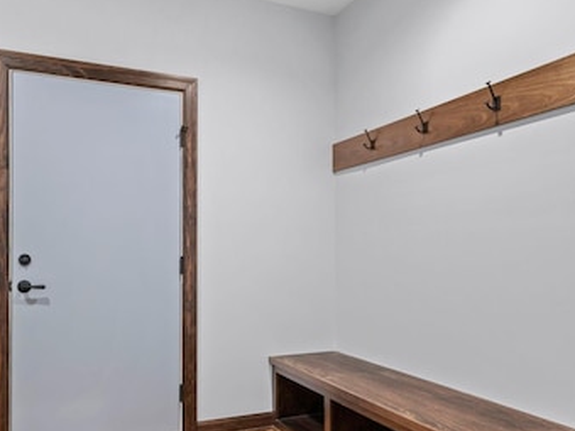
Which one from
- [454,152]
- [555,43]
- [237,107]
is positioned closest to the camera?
[555,43]

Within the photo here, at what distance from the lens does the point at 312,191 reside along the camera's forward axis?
3292 millimetres

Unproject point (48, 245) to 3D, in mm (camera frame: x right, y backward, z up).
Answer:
(-1277, -2408, -162)

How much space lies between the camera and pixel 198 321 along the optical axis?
281cm

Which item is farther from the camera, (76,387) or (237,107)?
(237,107)

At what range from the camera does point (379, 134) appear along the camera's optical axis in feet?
9.74

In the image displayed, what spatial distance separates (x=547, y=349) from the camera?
2023 mm

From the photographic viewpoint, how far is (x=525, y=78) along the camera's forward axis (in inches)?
85.9

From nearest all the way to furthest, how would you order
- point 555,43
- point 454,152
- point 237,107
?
point 555,43
point 454,152
point 237,107

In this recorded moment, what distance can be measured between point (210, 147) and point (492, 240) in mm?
1627

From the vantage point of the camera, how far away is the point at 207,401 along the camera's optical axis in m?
2.79

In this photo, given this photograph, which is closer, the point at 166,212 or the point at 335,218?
the point at 166,212

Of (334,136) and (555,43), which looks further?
(334,136)

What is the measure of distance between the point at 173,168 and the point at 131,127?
327 mm

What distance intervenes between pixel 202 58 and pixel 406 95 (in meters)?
1.22

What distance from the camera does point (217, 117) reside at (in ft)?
9.75

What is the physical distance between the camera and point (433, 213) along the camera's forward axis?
2599 millimetres

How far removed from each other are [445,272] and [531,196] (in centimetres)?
56

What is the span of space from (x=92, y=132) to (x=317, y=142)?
4.86 ft

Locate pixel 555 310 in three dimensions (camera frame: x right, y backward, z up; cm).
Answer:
(104, -200, -38)

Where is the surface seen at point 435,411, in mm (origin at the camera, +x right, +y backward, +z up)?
(607, -2024, -824)

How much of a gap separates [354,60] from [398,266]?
139 centimetres

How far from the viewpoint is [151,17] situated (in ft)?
9.22
